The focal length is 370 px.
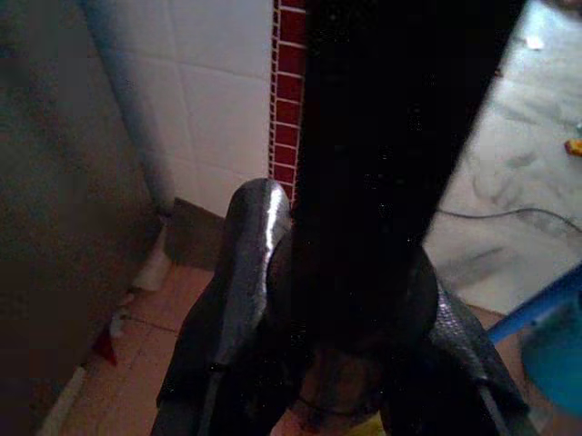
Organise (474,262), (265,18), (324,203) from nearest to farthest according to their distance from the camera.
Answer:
(324,203) < (265,18) < (474,262)

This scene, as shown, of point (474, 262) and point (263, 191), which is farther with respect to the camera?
point (474, 262)

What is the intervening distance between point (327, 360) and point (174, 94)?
2.496ft

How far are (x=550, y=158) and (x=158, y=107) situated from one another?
1.362m

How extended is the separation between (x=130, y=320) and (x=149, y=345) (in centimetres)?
8.0

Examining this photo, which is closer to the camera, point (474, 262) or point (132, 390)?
point (132, 390)

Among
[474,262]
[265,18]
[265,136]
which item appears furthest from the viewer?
[474,262]

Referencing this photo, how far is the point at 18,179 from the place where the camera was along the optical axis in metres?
0.510

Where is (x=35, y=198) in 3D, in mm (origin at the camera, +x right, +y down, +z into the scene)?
(-376, -23, 545)

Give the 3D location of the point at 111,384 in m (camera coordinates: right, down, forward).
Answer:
(-0.380, 0.357, 0.776)

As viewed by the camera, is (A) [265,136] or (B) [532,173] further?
(B) [532,173]

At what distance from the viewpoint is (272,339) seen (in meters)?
0.063

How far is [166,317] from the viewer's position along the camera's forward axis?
2.849 ft

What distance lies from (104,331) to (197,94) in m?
0.568

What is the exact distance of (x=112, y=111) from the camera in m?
0.653

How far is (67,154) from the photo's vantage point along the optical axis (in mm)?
584

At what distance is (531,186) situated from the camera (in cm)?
125.8

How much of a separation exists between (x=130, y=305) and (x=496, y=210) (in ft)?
3.586

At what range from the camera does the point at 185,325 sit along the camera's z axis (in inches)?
2.58

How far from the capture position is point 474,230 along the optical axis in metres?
1.109

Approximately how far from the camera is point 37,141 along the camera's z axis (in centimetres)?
52.6

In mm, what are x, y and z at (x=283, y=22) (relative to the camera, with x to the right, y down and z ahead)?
(-15, -290, 563)

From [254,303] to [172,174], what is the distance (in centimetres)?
90.1
